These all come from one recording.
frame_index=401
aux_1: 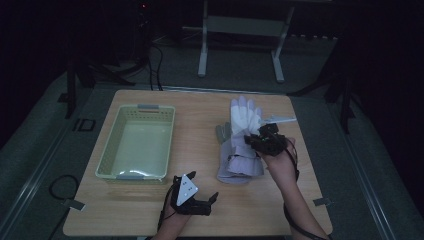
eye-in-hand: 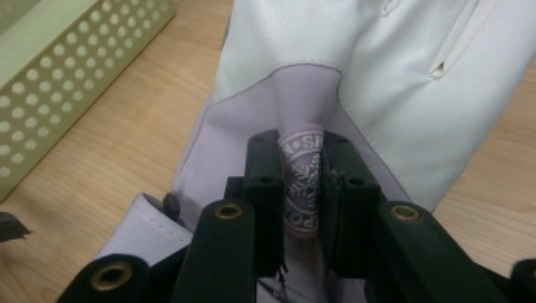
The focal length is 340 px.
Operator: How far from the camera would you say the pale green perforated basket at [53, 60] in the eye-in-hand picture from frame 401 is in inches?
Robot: about 11.0 in
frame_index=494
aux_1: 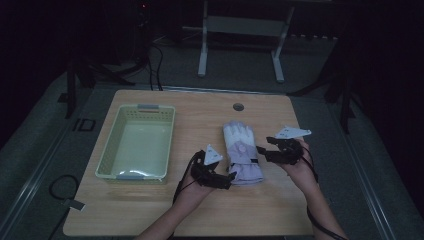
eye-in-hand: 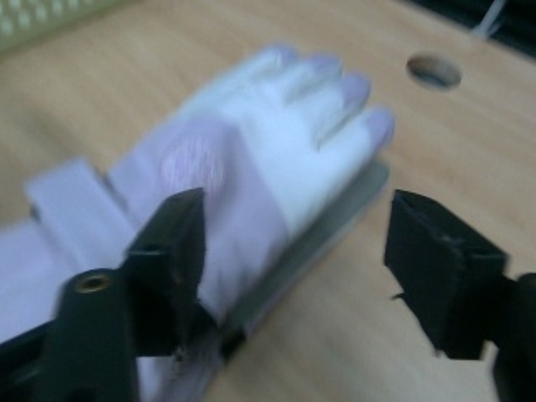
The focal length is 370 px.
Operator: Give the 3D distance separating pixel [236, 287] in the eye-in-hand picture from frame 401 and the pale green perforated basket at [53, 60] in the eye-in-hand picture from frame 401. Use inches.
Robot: about 12.0 in
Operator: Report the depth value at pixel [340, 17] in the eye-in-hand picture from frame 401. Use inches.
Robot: about 3.7 in
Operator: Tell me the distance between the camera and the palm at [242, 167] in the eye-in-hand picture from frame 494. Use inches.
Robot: about 6.6 in
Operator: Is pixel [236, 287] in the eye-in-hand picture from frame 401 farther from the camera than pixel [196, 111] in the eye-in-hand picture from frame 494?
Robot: no
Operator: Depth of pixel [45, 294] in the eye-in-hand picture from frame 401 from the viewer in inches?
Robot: about 10.0 in
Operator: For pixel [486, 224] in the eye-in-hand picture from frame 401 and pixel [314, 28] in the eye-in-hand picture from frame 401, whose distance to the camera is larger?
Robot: pixel [486, 224] in the eye-in-hand picture from frame 401
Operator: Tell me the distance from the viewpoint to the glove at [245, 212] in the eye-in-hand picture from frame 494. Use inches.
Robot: about 6.3 in
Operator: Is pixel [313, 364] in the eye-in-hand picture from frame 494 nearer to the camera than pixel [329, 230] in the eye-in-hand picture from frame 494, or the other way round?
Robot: pixel [313, 364] in the eye-in-hand picture from frame 494
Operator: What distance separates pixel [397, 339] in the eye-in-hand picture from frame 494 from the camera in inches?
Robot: about 7.8 in
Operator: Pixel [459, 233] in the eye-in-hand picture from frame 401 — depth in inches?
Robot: about 9.5 in
